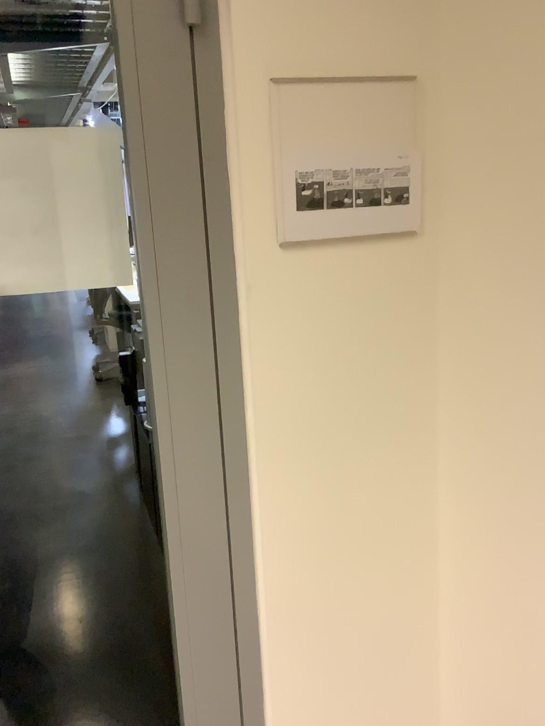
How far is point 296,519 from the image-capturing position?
1.13m

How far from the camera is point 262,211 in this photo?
1.01 m

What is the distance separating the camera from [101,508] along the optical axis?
373 centimetres

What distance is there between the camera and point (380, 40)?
101 cm

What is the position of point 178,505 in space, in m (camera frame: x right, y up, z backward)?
(-0.14, -0.21, -1.09)

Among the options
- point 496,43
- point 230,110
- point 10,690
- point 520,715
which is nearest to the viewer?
point 496,43

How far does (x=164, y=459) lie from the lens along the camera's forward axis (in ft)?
3.53

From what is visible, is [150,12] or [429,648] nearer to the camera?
[150,12]

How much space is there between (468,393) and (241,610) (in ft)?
1.59

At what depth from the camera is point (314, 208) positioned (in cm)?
103

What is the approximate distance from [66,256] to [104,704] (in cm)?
183

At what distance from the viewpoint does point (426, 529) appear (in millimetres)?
1213

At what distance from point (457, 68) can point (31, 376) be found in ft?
5.60

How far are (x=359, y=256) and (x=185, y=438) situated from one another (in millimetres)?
362

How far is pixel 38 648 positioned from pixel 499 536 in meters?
2.12

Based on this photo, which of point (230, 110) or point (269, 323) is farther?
point (269, 323)

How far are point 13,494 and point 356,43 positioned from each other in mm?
1803

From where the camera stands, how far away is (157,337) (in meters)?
1.03

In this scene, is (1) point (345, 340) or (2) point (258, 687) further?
(2) point (258, 687)

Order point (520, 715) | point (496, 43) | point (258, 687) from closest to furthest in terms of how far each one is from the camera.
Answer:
point (496, 43) → point (520, 715) → point (258, 687)

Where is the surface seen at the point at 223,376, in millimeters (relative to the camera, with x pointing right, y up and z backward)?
(-70, -18, -1073)

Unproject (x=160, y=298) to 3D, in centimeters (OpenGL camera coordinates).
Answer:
(-15, 9, -102)

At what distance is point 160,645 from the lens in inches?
103
